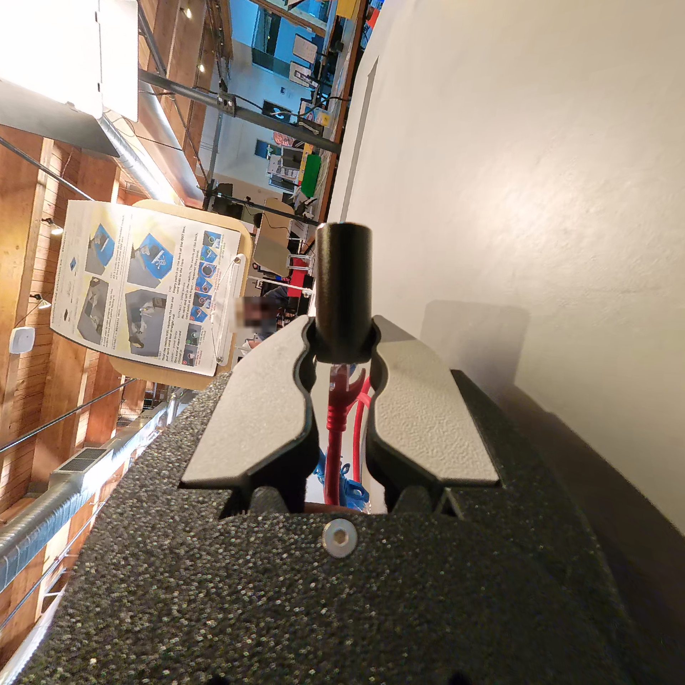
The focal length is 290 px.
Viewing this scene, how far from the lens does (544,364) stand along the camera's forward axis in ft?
0.353

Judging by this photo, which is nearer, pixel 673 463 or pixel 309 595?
pixel 309 595

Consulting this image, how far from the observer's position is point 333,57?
4138 mm

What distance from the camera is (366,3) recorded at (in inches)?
64.96

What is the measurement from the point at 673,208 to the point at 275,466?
0.417ft

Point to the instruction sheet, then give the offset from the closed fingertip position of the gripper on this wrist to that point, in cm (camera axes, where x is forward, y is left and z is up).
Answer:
(141, 289), offset (40.0, 38.0, 9.1)

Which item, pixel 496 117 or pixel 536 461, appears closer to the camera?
pixel 536 461

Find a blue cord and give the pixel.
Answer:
[348, 485]

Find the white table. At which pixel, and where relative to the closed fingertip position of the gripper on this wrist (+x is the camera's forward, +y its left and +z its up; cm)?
(519, 167), offset (-0.7, -8.4, 7.3)

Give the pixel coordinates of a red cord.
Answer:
[335,415]

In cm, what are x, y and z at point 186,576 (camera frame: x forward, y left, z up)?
(4.5, 2.4, -3.7)

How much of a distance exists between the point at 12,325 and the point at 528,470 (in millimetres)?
4000

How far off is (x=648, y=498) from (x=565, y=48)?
175 mm

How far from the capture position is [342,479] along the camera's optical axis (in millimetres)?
169

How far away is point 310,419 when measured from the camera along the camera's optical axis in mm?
76

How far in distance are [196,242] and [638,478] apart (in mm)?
618

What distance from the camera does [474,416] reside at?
7.8cm

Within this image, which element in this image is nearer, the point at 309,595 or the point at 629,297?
the point at 309,595

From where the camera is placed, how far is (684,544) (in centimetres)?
6.7

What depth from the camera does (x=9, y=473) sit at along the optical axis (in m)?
3.404

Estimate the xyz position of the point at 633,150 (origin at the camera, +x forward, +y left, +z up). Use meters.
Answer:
(0.092, -0.093, 0.062)
